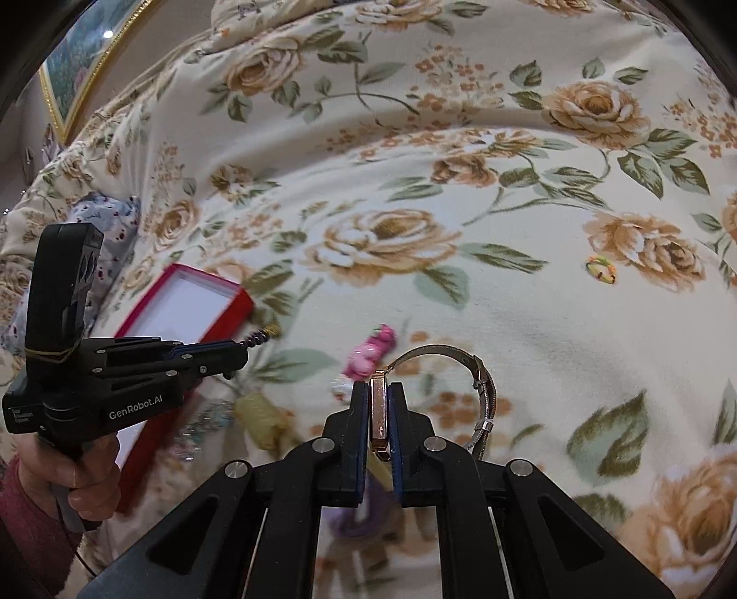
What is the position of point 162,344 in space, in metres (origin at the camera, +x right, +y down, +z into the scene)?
(-0.156, 0.021, 0.166)

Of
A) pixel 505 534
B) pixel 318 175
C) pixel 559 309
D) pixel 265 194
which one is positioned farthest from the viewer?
pixel 265 194

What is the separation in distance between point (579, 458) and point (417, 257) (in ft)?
0.642

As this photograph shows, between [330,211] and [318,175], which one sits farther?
[318,175]

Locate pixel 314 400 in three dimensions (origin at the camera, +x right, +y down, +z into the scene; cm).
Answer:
(-4.1, 5.8, 18.7)

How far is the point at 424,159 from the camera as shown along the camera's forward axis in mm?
343

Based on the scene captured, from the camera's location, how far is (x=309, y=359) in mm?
211

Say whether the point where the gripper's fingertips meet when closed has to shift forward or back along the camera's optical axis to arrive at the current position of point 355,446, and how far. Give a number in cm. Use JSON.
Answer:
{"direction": "back", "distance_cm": 4.9}

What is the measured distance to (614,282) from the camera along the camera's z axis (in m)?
0.163

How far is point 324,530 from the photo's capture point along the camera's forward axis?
123mm

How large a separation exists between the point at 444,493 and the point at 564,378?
0.122 m

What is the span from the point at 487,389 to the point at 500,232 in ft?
0.543

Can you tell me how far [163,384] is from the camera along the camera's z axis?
4.42 inches

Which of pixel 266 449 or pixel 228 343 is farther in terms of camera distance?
pixel 228 343

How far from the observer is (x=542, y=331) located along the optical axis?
0.533 ft

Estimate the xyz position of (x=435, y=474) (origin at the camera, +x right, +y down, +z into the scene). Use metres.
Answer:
(0.018, 0.046, 0.071)

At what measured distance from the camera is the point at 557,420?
0.415 ft

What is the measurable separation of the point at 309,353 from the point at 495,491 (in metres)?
0.175

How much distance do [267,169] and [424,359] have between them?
1.571 feet

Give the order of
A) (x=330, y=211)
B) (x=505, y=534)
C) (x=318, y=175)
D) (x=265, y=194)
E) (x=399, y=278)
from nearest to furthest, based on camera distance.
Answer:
(x=505, y=534) → (x=399, y=278) → (x=330, y=211) → (x=318, y=175) → (x=265, y=194)

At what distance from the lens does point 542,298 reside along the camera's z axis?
177mm

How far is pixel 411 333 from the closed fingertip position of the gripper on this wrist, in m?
0.075

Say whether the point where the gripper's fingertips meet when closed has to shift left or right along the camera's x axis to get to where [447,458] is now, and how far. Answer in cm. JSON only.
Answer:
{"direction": "right", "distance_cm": 2.0}

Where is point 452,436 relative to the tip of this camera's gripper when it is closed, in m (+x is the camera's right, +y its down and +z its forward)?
(0.043, 0.031, 0.015)

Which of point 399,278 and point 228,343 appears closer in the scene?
point 228,343

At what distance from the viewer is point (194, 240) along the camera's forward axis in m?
0.471

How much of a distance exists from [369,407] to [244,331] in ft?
0.664
